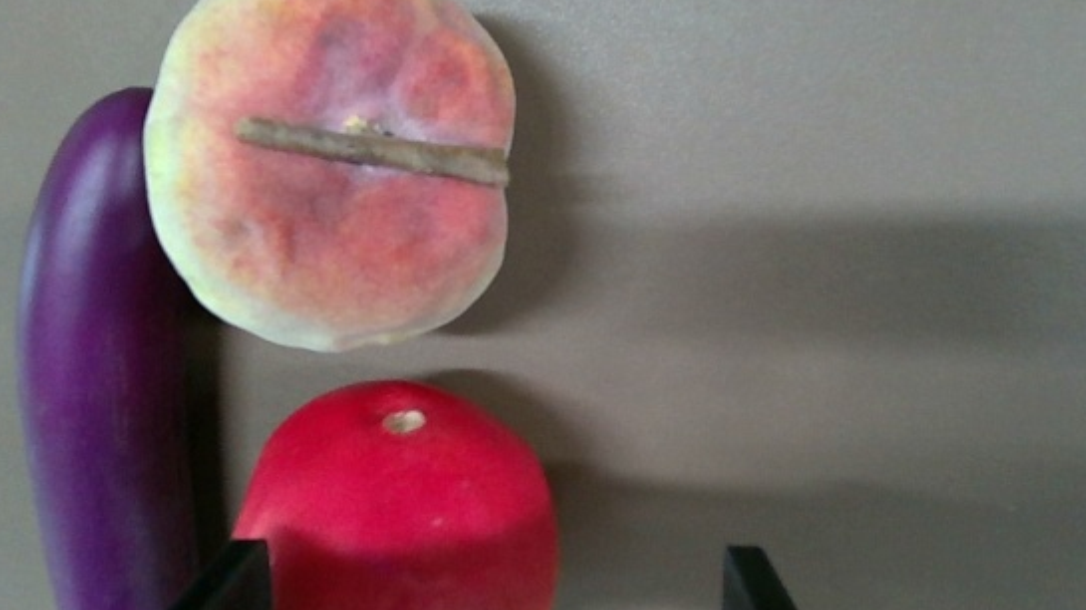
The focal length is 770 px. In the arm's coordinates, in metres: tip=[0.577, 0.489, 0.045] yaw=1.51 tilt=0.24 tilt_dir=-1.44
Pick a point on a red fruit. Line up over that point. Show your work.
Red fruit: at (401, 511)
Going straight down, the gripper lands at: (504, 560)
Gap right in the picture ≈ -0.016 m
Gap up in the picture ≈ 0.017 m
Picture right, in the arm's axes = (cos(yaw), sin(yaw)) = (cos(1.51), sin(1.51)) = (0.061, 0.998)
Picture up, in the arm's axes = (-sin(yaw), cos(yaw)) = (-0.998, 0.061)
Move = gap right * picture right + gap up * picture up = -0.016 * (0.061, 0.998) + 0.017 * (-0.998, 0.061) = (-0.018, -0.015) m
Target = tip + move = (0.577, 0.489) + (-0.018, -0.015) = (0.559, 0.474) m
Length of the move = sqrt((-0.018)^2 + (-0.015)^2) = 0.023 m
Already lined up (within 0.02 m)? 0.023 >= 0.02, so no
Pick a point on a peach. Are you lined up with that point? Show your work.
Peach: at (313, 56)
Going straight down, the gripper lands at: (504, 560)
Gap right in the picture ≈ -0.026 m
Gap up in the picture ≈ 0.103 m
Picture right, in the arm's axes = (cos(yaw), sin(yaw)) = (cos(1.51), sin(1.51)) = (0.061, 0.998)
Picture up, in the arm's axes = (-sin(yaw), cos(yaw)) = (-0.998, 0.061)
Move = gap right * picture right + gap up * picture up = -0.026 * (0.061, 0.998) + 0.103 * (-0.998, 0.061) = (-0.104, -0.020) m
Target = tip + move = (0.577, 0.489) + (-0.104, -0.020) = (0.473, 0.469) m
Length of the move = sqrt((-0.104)^2 + (-0.020)^2) = 0.106 m
Lined up (within 0.02 m)? 0.106 >= 0.02, so no
